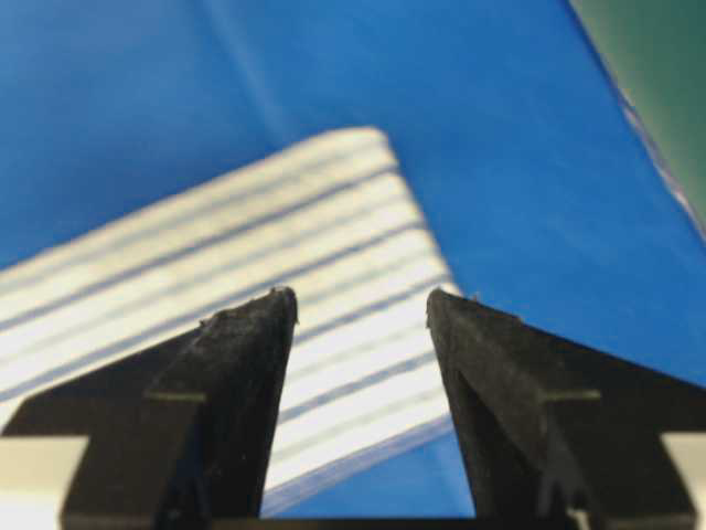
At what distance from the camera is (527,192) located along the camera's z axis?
0.335m

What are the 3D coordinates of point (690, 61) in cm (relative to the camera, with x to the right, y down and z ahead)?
(17.4, -10.9, 36.6)

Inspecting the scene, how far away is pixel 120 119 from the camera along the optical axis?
328 millimetres

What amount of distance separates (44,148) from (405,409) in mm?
197

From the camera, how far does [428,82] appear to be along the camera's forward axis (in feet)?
1.137

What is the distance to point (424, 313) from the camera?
311 mm

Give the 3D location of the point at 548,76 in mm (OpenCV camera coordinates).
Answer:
(99, -98, 354)

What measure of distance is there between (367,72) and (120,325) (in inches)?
6.47

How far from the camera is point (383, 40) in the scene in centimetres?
35.1

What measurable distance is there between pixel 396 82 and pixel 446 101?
2.6 cm

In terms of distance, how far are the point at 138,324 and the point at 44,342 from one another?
0.128ft

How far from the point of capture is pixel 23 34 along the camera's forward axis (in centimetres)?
33.4

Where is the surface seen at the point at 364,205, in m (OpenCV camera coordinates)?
(0.007, -0.031, 0.324)

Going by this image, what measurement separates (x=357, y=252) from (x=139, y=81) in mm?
130

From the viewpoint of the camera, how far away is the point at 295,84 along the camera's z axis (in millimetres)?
340

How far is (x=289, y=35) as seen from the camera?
34.6cm

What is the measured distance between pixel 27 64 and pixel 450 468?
26.3 centimetres

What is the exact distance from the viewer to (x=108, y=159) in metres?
0.322
